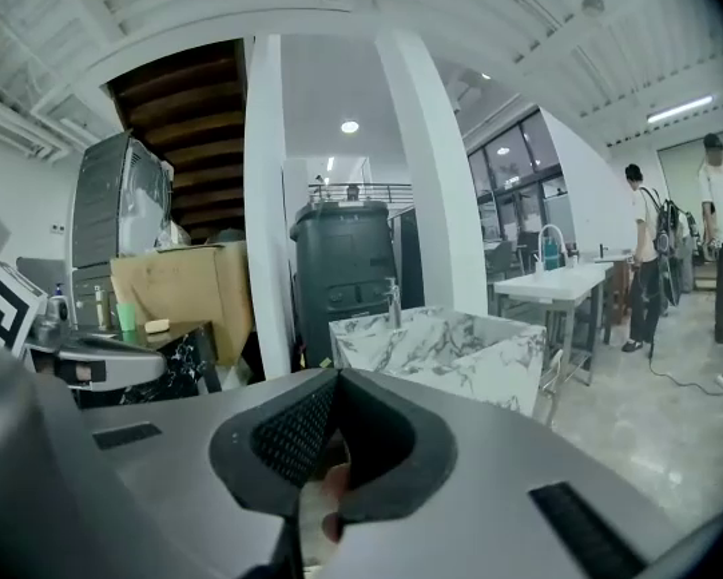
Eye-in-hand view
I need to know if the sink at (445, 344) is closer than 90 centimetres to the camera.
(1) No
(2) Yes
(2) Yes
